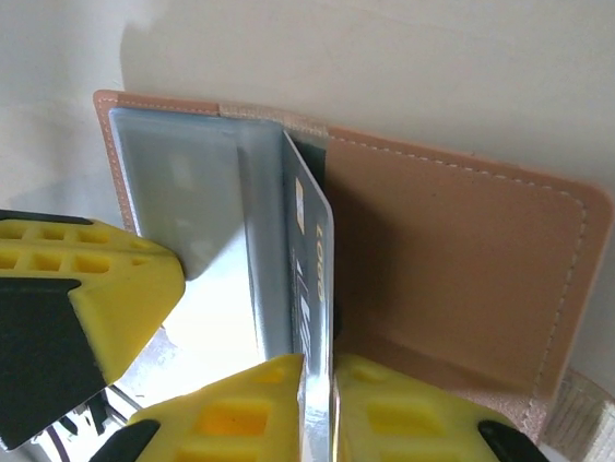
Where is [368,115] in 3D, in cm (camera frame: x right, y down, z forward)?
(1.4, -2.7, 9.9)

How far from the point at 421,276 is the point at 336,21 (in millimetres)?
62

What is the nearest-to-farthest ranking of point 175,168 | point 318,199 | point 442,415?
1. point 442,415
2. point 318,199
3. point 175,168

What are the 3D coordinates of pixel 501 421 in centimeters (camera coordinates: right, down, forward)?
(2.9, 2.8, 6.4)

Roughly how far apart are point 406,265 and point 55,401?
109 mm

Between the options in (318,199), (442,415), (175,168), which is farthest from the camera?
(175,168)

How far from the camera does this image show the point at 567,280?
8.5 cm

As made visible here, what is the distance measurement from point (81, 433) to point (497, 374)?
1.191 ft

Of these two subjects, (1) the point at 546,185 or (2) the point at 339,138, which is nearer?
(1) the point at 546,185

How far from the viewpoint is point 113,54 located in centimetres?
14.7

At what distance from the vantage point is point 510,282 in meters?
0.092

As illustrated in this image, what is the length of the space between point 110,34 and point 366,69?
0.098 metres

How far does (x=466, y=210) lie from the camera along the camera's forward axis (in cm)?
9.1

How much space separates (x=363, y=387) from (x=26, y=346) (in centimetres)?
9.5

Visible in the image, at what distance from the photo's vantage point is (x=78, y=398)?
129 mm

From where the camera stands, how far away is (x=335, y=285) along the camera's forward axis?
121 mm

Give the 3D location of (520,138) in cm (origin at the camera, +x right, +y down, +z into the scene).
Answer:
(4.1, -1.8, 8.2)

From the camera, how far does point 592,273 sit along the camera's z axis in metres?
0.083

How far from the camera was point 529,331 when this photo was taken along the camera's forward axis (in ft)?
0.307

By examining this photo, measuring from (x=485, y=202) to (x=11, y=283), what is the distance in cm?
11.8

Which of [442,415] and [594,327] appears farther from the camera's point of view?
[594,327]

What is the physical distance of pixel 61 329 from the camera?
118 millimetres

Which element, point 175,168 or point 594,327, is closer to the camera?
point 594,327
